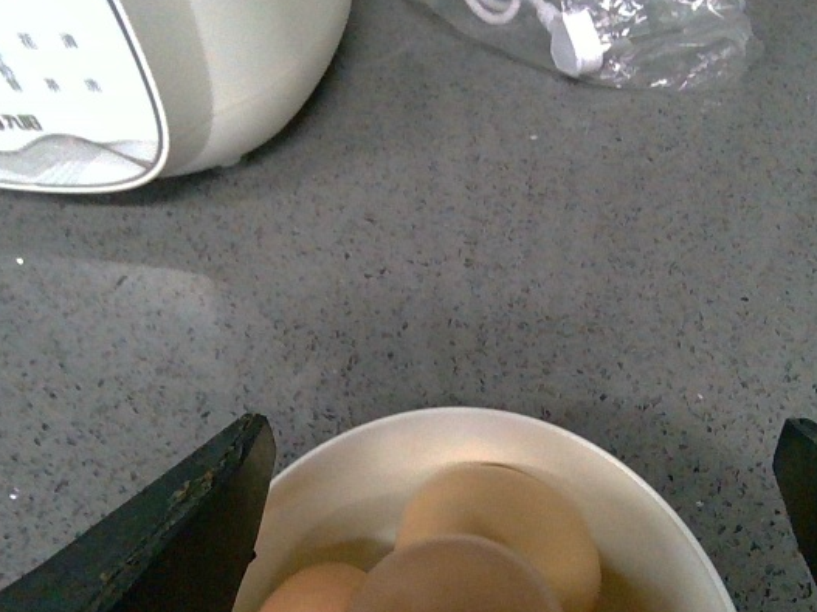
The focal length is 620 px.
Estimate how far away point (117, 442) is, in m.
0.21
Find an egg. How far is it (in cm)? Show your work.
Pixel: (499, 504)
Edge pixels: (418, 491), (600, 574)
Span in the image = √((600 − 418)² + (574 − 491)²) = 200 px
True span ≈ 4.6 cm
Depth = focal length × true span ÷ span in the image = 620 × 4.6 ÷ 200 = 14.3 cm
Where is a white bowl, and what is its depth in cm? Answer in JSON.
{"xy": [337, 501], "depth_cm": 15.3}
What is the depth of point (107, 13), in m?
0.20
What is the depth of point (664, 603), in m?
0.14
